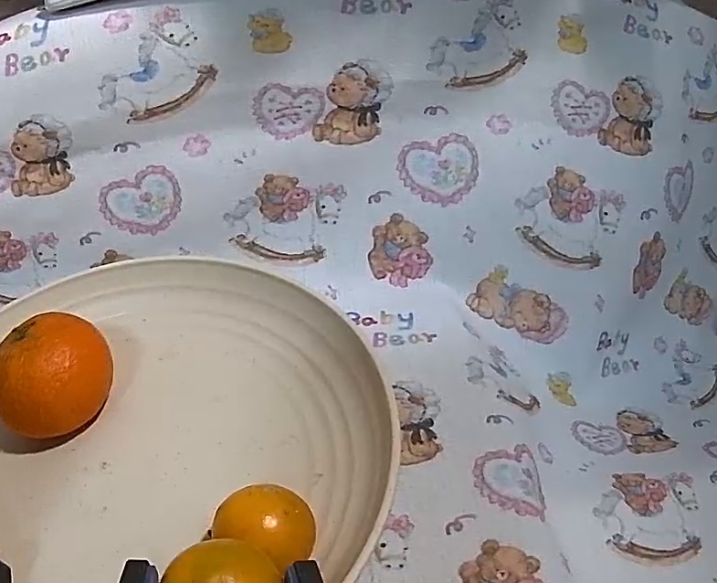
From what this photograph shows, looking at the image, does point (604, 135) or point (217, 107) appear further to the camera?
point (604, 135)

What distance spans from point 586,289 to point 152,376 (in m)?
0.198

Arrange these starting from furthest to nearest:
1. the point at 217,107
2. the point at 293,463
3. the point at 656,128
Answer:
the point at 656,128 > the point at 217,107 > the point at 293,463

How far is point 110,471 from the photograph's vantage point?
172 mm

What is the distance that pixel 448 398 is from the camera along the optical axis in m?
0.209

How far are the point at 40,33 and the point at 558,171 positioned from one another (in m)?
0.222

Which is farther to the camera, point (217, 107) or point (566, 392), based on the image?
point (566, 392)

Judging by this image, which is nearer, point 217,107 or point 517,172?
point 217,107

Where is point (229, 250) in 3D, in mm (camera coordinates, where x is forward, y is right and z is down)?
(253, -58, -19)

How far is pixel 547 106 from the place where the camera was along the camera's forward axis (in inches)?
9.33

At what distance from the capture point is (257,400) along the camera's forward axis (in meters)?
0.200

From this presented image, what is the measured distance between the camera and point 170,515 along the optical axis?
16.0cm

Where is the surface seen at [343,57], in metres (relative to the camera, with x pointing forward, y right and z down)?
(0.214, -0.001, -0.095)

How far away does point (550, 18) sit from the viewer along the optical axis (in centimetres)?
21.8

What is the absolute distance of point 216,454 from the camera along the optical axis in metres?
0.180

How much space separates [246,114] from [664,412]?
0.773ft

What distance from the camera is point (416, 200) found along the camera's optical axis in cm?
25.5

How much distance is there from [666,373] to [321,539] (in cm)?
21.9

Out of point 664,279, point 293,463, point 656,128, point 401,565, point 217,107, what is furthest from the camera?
point 664,279

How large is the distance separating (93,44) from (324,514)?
19.1 centimetres

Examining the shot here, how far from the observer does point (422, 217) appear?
0.258 metres

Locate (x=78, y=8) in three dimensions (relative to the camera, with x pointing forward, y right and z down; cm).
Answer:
(18.2, -9.8, -11.9)

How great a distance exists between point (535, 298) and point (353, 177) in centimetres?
9.9
